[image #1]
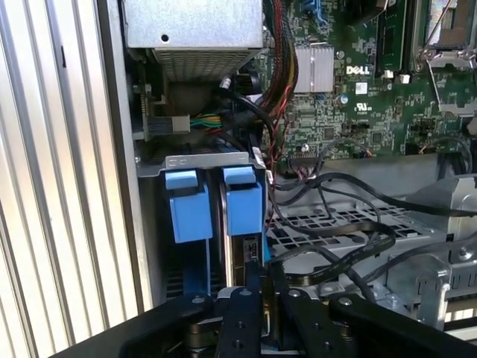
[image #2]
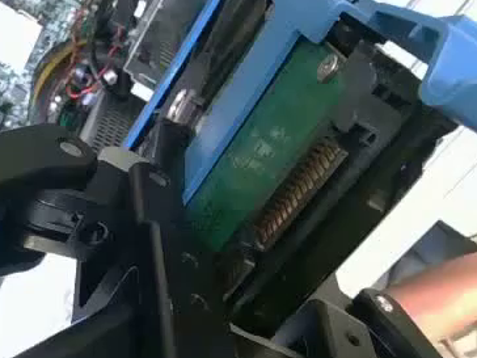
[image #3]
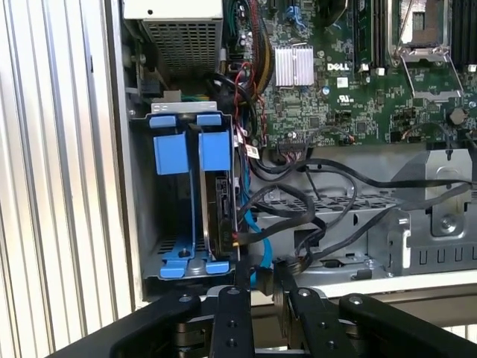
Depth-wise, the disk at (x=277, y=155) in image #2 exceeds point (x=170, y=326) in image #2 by 38 mm.
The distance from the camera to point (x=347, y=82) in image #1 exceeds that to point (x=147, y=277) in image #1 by 151 mm.
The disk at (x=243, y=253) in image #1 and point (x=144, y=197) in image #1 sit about 67 mm from each other.
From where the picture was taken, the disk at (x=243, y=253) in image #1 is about 179 mm away.
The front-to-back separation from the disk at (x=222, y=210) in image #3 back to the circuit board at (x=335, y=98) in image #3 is 133 mm.
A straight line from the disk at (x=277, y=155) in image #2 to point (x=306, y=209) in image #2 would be 15 mm long.
